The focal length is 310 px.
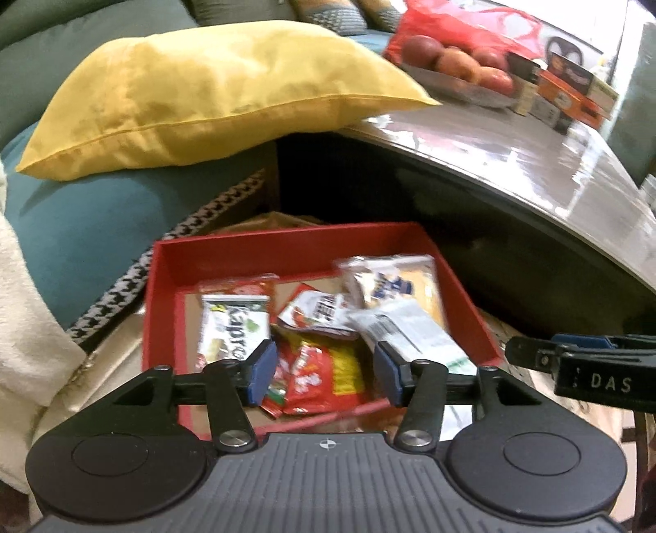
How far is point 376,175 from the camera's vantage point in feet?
1.04

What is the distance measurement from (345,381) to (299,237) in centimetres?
14.6

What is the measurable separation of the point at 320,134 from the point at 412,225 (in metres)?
0.14

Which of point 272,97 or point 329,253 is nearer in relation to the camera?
point 272,97

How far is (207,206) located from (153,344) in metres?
0.17

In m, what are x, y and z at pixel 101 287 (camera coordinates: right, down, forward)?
(-0.202, 0.009, 0.221)

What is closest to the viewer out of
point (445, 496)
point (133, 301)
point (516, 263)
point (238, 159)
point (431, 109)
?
point (445, 496)

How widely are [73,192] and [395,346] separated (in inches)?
12.12

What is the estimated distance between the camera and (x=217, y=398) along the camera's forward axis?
77 mm

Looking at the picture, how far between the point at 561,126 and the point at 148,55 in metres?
0.72

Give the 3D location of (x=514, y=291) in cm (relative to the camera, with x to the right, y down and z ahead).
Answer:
(22.2, 1.7, 31.4)

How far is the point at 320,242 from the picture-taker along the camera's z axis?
0.32 m

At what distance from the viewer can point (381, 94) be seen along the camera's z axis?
0.23m

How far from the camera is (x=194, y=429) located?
0.22m

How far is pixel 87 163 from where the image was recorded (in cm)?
20.0

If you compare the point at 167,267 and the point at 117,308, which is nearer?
the point at 117,308

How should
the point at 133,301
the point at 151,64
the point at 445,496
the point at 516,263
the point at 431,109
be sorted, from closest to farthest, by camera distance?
the point at 445,496 < the point at 151,64 < the point at 133,301 < the point at 516,263 < the point at 431,109

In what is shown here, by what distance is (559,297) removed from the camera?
27.6 cm

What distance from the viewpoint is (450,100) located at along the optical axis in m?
0.42

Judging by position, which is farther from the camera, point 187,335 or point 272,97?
point 187,335

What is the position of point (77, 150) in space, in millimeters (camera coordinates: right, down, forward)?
(-222, -113, 187)

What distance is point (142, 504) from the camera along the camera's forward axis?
3.5 centimetres

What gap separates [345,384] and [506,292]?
227 mm
